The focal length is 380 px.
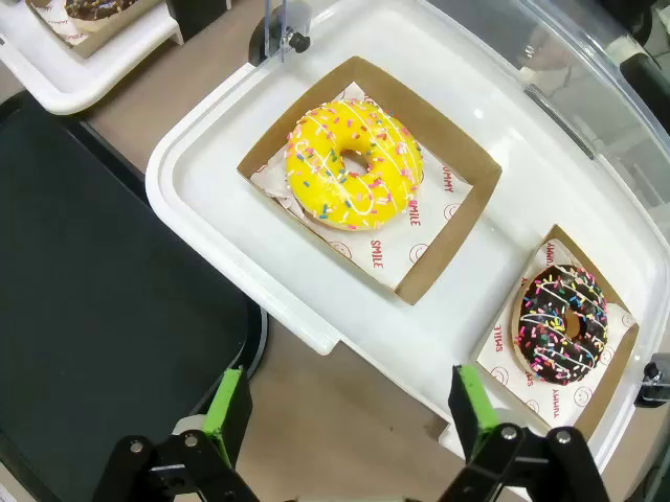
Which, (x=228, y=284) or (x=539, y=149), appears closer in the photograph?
(x=228, y=284)

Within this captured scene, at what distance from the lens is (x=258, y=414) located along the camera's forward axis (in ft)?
0.786

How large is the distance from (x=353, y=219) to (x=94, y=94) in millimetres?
223

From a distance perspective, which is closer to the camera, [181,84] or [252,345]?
[252,345]

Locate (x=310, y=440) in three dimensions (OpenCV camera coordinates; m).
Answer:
(-0.017, 0.126, 0.241)

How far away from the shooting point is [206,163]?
0.249 m

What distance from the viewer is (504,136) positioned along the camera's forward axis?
0.299m

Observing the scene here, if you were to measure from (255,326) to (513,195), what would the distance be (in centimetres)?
22.8

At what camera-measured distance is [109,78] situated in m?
0.236

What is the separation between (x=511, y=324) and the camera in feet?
0.859

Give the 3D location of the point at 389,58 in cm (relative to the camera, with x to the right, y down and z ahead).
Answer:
(4.8, -17.6, 29.7)

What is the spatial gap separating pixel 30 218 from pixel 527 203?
41.2cm

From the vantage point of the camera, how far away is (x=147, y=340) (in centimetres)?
23.6

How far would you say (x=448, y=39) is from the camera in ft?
1.011

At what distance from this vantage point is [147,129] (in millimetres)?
257

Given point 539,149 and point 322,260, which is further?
point 539,149

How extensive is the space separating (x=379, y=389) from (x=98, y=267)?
0.221 m
